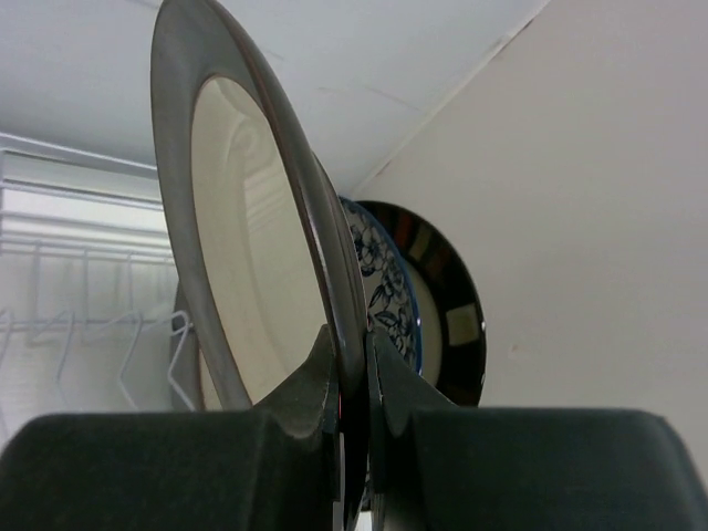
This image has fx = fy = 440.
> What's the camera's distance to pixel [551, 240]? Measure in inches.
Looks like 15.8 in.
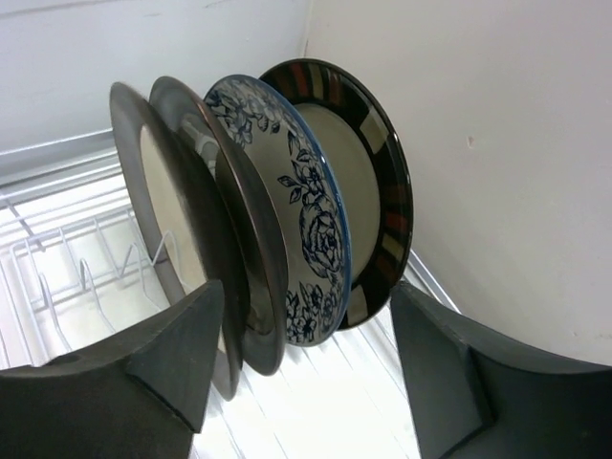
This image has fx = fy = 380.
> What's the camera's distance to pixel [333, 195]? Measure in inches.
Looks like 8.6 in.
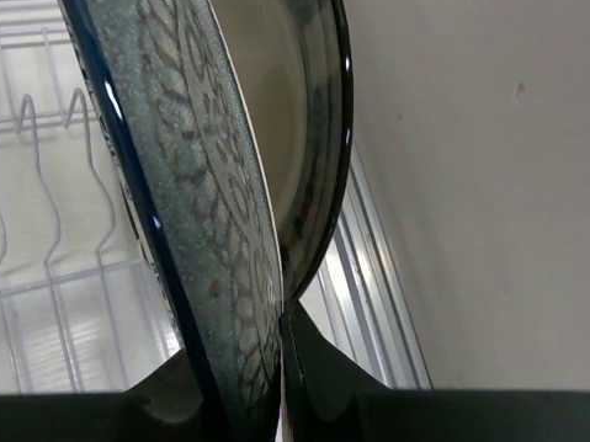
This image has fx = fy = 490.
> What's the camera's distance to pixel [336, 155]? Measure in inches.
Looks like 6.7 in.
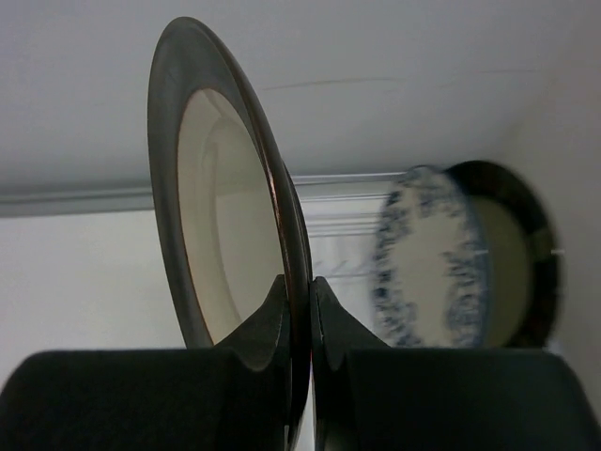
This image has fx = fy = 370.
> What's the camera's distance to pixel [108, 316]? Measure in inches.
Looks like 17.9 in.
